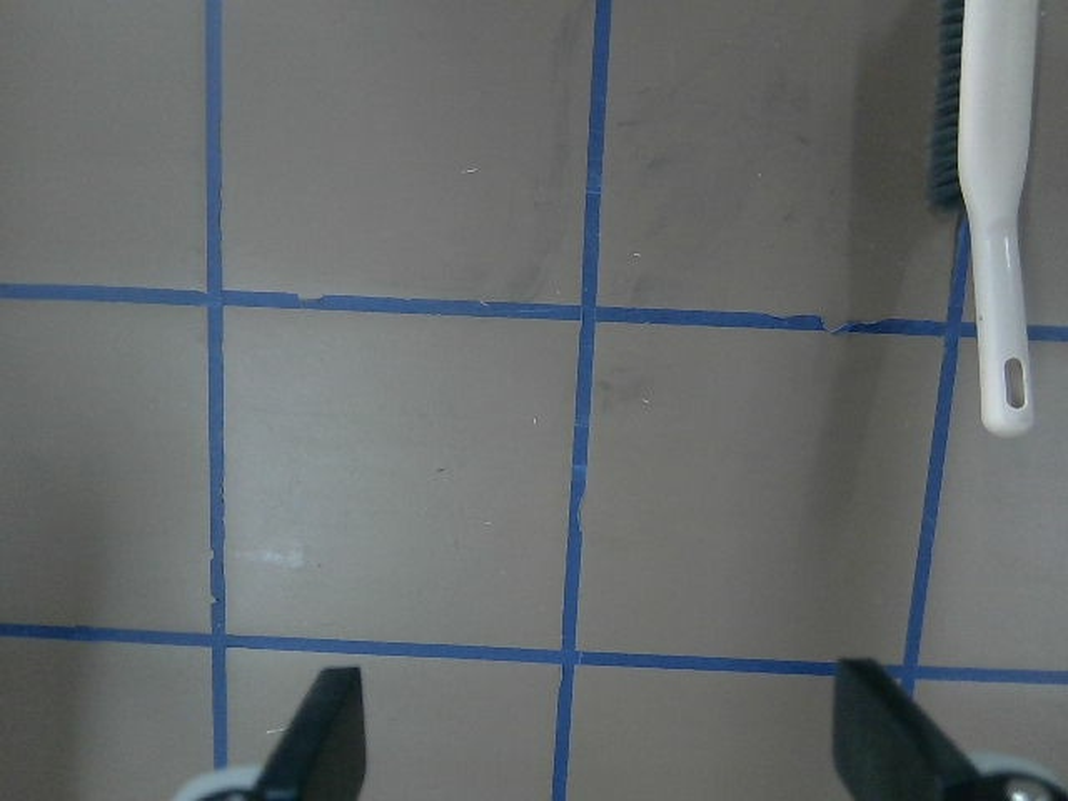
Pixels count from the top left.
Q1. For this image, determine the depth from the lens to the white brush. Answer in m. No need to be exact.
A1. I'd estimate 0.42 meters.

